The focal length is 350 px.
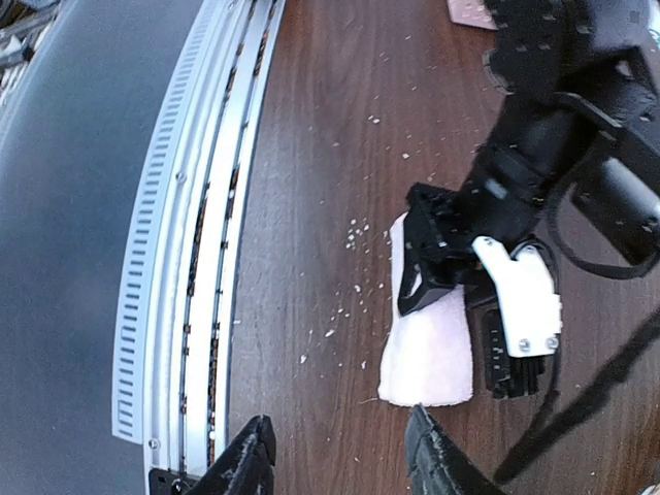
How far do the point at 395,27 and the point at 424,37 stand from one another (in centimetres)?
4.0

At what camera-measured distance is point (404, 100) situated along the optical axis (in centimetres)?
35.8

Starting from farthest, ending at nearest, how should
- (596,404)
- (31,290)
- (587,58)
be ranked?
(31,290)
(596,404)
(587,58)

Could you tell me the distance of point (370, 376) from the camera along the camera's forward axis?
0.953ft

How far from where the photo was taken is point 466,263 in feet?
0.67

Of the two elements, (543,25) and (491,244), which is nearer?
(543,25)

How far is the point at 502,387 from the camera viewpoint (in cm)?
16.3

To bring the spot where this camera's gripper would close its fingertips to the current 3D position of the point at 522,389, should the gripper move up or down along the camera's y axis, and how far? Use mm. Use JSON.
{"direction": "down", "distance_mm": 22}

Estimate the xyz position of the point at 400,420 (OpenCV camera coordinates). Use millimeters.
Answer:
(58, 155, 280)

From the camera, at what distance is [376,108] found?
0.36m

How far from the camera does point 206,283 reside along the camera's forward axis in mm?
314

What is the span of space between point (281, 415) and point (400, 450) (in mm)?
112

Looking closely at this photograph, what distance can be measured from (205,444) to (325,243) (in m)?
0.22

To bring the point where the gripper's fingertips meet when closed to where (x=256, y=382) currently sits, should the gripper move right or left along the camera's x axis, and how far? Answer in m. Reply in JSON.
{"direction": "left", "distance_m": 0.072}

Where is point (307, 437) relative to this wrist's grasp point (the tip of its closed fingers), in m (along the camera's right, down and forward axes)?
(-0.026, 0.116, 0.186)

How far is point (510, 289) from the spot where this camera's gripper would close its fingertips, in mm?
126

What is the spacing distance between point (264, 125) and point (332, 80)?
0.09 metres

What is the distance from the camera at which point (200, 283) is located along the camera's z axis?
0.31 meters

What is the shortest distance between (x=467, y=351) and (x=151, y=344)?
0.933 feet

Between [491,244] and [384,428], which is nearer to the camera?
[491,244]

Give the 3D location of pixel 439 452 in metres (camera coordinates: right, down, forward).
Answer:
(0.024, 0.048, 0.068)

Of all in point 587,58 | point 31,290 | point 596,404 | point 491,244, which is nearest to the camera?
point 587,58

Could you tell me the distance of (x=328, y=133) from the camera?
1.146 ft

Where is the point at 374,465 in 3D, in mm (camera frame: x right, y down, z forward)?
(36, 197, 270)

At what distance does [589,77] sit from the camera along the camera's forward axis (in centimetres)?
11.9

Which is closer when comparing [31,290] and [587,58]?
[587,58]

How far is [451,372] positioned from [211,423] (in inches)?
8.57
